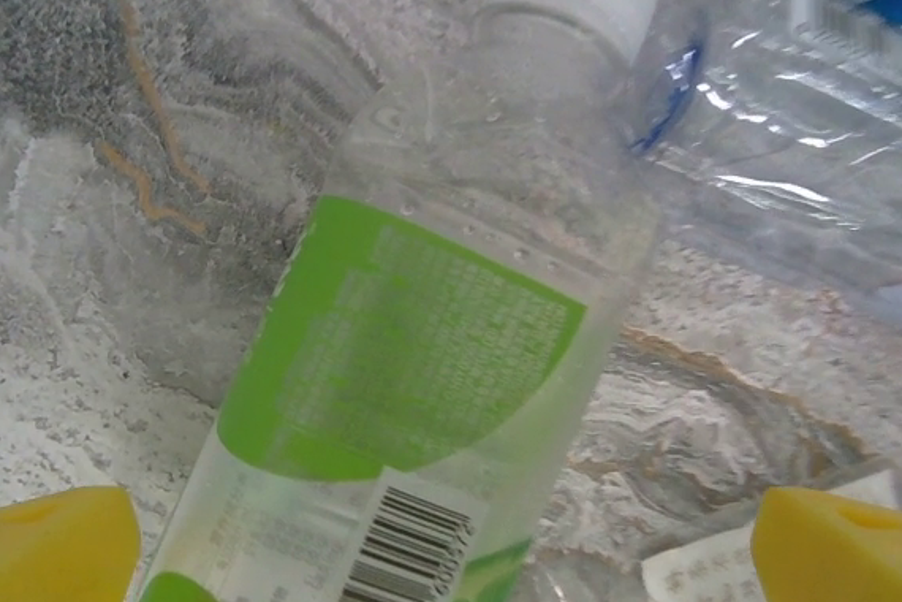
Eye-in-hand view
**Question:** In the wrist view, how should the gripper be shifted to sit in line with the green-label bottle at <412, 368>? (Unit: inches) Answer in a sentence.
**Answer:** In its own frame, the gripper should go toward the green-label bottle at <412, 368> by 0.2 inches left and 0.9 inches up.

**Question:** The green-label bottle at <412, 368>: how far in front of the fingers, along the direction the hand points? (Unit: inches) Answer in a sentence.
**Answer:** Along the tool axis, the green-label bottle at <412, 368> sits beyond the tool tip by 0.2 inches.

